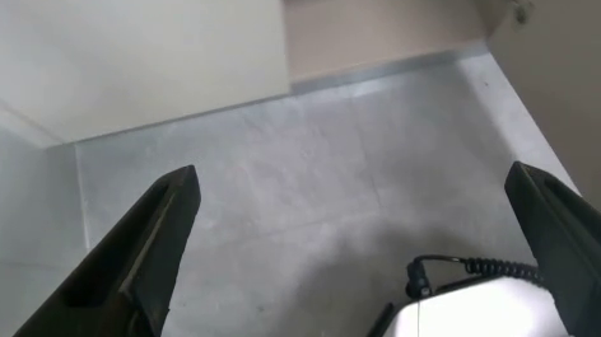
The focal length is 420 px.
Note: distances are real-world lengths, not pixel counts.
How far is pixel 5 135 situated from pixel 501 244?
0.89 m

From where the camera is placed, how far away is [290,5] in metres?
0.83

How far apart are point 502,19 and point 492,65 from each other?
7.93 inches

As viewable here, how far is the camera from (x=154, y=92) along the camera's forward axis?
0.68 m

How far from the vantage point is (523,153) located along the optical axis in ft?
2.79

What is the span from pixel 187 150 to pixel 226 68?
269 millimetres

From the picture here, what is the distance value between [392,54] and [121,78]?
1.582 feet

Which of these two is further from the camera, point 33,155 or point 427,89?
point 427,89

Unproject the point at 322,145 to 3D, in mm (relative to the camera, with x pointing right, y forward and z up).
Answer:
(47, 869, 48)

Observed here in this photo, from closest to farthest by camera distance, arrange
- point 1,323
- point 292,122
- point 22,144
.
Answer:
point 1,323, point 22,144, point 292,122

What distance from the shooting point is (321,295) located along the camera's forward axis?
78.2 cm

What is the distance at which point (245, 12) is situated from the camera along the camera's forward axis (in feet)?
1.80

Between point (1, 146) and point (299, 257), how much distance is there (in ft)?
1.71

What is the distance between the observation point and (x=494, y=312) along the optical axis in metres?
0.52

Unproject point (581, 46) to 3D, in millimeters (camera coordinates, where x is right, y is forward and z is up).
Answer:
(407, 582, 178)

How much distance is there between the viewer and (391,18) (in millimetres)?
824

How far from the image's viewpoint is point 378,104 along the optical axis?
89.4 cm

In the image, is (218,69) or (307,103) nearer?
(218,69)

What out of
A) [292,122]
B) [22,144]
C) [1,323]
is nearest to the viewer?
[1,323]

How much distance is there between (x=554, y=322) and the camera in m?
0.52

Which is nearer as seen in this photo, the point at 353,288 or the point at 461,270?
the point at 461,270

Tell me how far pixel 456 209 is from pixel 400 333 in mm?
374

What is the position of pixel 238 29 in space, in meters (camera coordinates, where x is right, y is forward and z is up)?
(-0.083, 0.581, 0.189)
